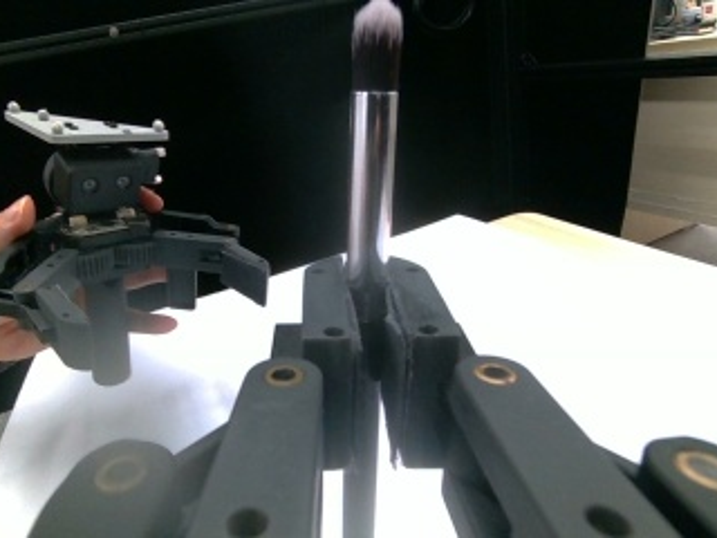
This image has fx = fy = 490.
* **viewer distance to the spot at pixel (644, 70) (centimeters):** 108
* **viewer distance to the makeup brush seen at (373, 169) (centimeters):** 9
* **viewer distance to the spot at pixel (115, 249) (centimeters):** 26
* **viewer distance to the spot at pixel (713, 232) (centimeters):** 189
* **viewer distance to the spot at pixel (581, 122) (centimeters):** 128
